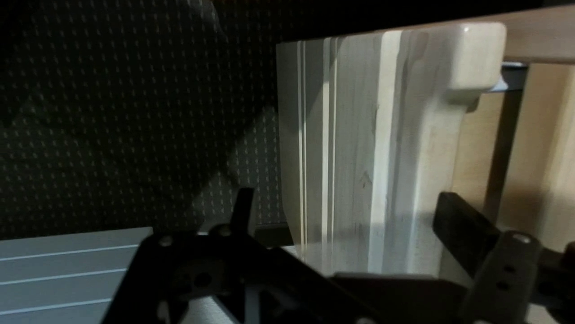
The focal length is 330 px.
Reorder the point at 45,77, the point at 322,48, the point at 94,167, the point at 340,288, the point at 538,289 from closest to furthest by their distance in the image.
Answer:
the point at 340,288
the point at 538,289
the point at 322,48
the point at 45,77
the point at 94,167

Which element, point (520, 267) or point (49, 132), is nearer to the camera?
point (520, 267)

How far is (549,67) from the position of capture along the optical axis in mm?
121

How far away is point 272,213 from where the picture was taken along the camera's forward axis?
95.4cm

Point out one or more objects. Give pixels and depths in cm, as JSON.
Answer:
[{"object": "sliding tray", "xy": [479, 58], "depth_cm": 12.9}, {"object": "stacked drawer fronts", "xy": [354, 149], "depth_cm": 27.2}]

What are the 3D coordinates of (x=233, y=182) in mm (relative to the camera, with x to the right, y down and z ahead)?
(-148, 52, 907)

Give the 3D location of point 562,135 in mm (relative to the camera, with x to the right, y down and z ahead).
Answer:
(99, -10, 119)

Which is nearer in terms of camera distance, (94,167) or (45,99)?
(45,99)

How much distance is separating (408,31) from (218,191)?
2.587 ft

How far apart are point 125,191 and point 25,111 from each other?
286 millimetres

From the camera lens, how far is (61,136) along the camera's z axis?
0.802 m

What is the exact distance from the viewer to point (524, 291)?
84mm

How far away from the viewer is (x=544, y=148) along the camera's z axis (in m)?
0.126

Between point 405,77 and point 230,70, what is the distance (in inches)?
26.80

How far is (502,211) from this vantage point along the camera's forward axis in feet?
0.493

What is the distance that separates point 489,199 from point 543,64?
0.218 feet

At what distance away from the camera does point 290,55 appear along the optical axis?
55.2 cm

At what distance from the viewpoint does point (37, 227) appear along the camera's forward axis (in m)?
0.870
